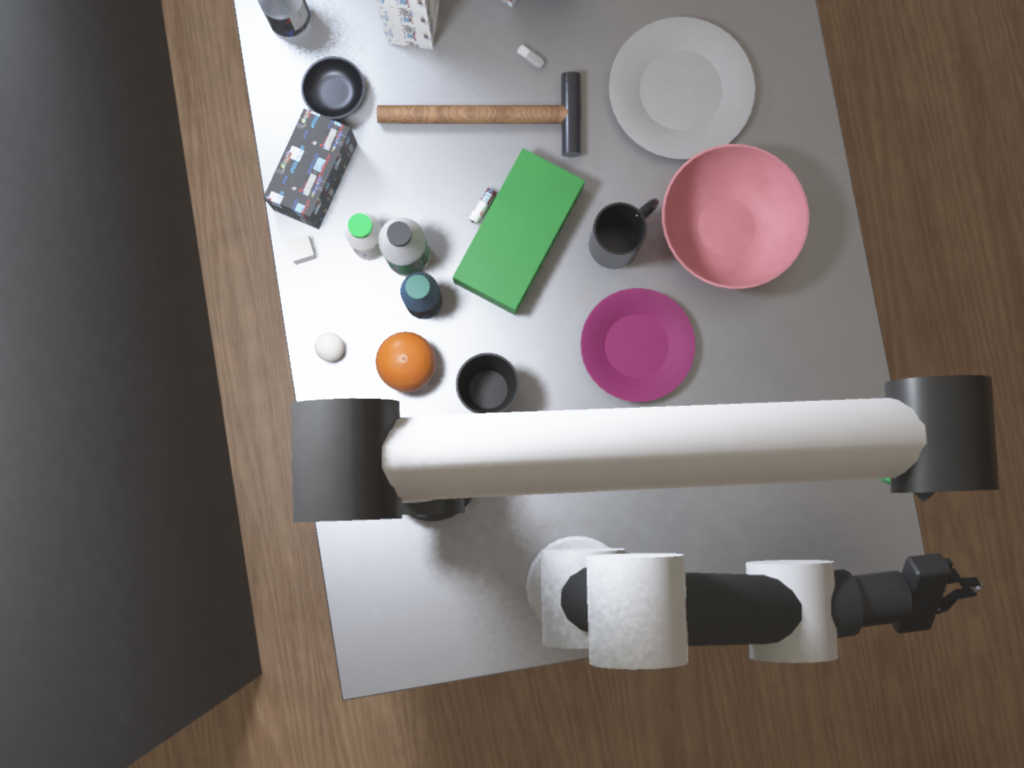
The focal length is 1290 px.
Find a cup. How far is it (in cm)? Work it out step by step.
Position in the image: (487, 383)
Edge pixels: (455, 383), (518, 383)
Size in the image = 518 - 455 = 63 px
Real size ≈ 8.1 cm
Depth = focal length * real size / size in the image = 1290 * 8.1 / 63 = 165.9 cm
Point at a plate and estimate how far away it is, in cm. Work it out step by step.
Position in the image: (637, 344)
Edge pixels: (581, 345), (694, 345)
Size in the image = 694 - 581 = 113 px
Real size ≈ 14.9 cm
Depth = focal length * real size / size in the image = 1290 * 14.9 / 113 = 170.1 cm
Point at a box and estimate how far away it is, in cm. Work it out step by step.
Position in the image: (311, 168)
Edge pixels: (289, 216), (332, 120)
Size in the image = sqrt((332 - 289)^2 + (216 - 120)^2) = 105 px
Real size ≈ 13.6 cm
Depth = focal length * real size / size in the image = 1290 * 13.6 / 105 = 167.1 cm
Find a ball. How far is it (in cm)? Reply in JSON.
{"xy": [329, 346], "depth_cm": 167.5}
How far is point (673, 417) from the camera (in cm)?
108.3
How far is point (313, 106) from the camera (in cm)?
173.0
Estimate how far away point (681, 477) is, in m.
1.082
